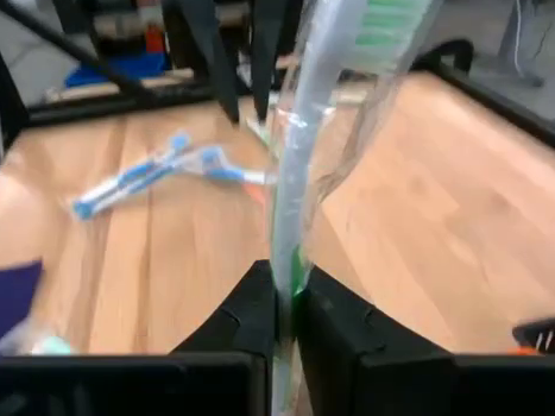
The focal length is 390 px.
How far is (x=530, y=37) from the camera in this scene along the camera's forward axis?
274.0cm

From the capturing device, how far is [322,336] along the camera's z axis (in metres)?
0.07

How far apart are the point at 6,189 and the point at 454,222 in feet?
1.76

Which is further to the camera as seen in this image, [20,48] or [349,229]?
[20,48]

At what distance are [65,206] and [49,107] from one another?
0.951 ft

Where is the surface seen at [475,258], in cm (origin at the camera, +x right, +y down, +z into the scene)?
(17.7, 4.5, 36.1)

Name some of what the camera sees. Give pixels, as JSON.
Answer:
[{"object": "clear wrapper", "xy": [319, 125]}]

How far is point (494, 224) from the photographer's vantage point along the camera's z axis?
395 millimetres

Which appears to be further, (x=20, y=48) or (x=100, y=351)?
(x=20, y=48)

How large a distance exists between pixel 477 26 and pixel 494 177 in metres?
3.79

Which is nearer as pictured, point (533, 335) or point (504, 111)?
point (533, 335)

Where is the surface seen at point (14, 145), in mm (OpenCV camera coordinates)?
(-411, -98, 563)

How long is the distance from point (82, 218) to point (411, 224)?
0.36 metres

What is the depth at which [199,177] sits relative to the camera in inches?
18.74

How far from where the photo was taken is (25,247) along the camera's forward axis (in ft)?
1.26

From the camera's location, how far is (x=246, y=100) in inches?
25.52

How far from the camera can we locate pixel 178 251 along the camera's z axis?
0.38 m

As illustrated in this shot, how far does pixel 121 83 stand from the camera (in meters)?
0.60
